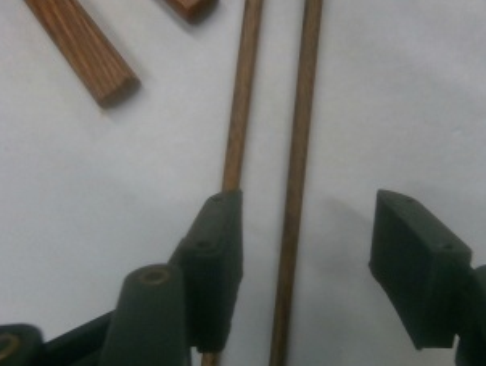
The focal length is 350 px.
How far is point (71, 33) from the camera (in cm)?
12.2
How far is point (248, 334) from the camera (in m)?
0.12
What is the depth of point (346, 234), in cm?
12.4
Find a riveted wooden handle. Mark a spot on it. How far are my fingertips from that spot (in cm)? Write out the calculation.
Where the fingertips would meet: pixel (304, 212), depth ≈ 11.2 cm
Riveted wooden handle: pixel (105, 73), depth ≈ 12.1 cm
Forward = object depth − fingertip depth = 12.1 − 11.2 = 0.9 cm
Right of the fingertips ≈ -6.8 cm
Down from the fingertips ≈ -4.8 cm
Distance = √(forward² + right² + down²) = √(0.9² + (-6.8)² + (-4.8)²) = 8.4 cm
